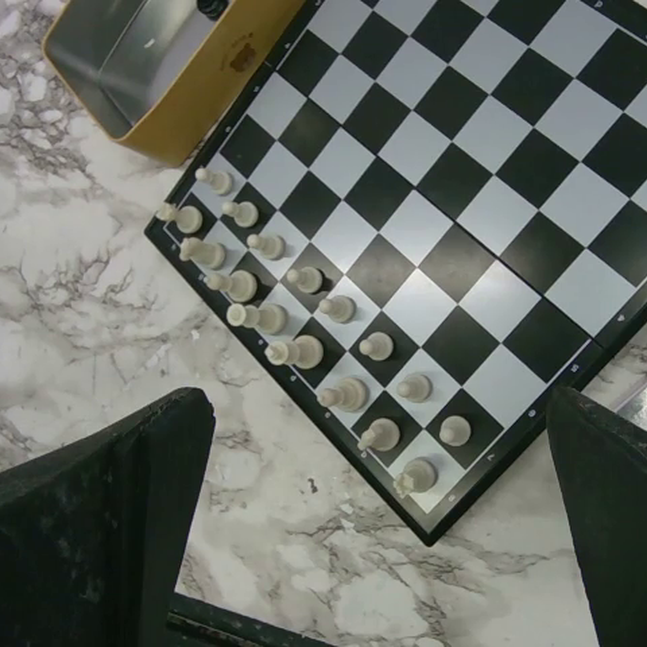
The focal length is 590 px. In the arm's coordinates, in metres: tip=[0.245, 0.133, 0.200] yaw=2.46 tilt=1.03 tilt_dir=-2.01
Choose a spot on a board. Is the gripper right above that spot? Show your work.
Board: at (502, 155)
Spot straight below the gripper: (506, 396)
Gap right in the picture ≈ 0.002 m
Gap up in the picture ≈ 0.128 m
Picture right, in the arm's axes = (cos(yaw), sin(yaw)) = (cos(2.46), sin(2.46)) = (-0.777, 0.630)
Picture up, in the arm's axes = (-sin(yaw), cos(yaw)) = (-0.630, -0.777)
Move = gap right · picture right + gap up · picture up = 0.002 · (-0.777, 0.630) + 0.128 · (-0.630, -0.777) = (-0.082, -0.098) m
Target = tip + move = (0.245, 0.133) + (-0.082, -0.098) = (0.163, 0.035) m
Length of the move = √((-0.082)² + (-0.098)²) = 0.128 m
Lined up (within 0.02 m)? 0.128 ≥ 0.02, so no
